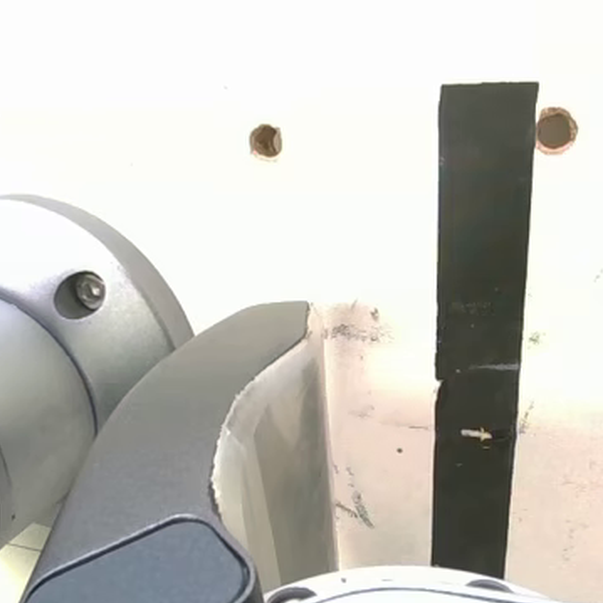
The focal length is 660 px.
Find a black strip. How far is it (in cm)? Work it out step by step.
Pixel: (486, 118)
Edges: (436, 326), (520, 329)
Size in the image = sqrt((520 - 436)^2 + (329 - 326)^2) = 84 px
Actual size ≈ 1.9 cm
Distance = focal length * actual size / size in the image = 660 * 1.9 / 84 = 14.9 cm
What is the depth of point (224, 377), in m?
0.095
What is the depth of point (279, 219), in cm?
16.1
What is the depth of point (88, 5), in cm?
15.6
